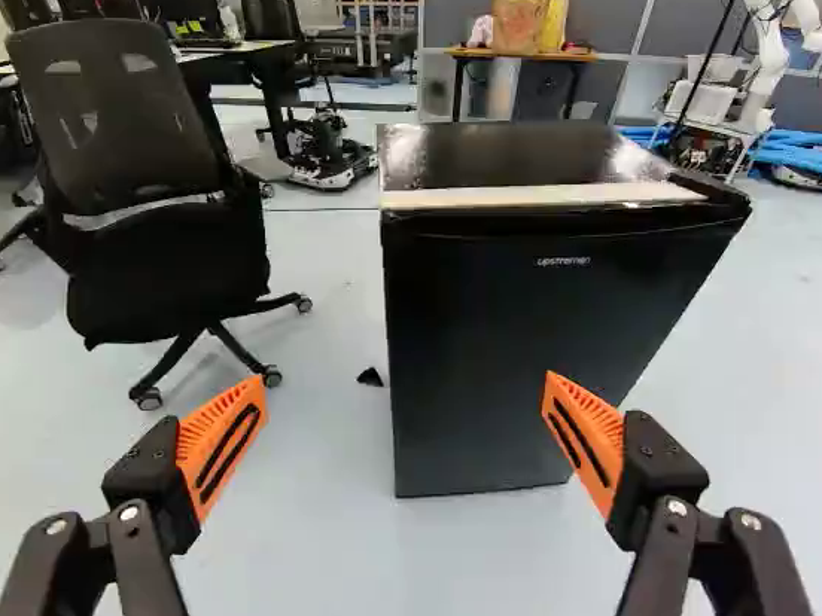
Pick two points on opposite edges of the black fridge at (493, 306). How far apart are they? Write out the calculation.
Actual size ≈ 45.3 cm
Edge pixels: (387, 310), (690, 300)
Apparent size = √((690 − 387)² + (310 − 300)²) = 303 px
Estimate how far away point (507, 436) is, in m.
0.75
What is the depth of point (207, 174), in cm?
96.5
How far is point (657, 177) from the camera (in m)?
0.50
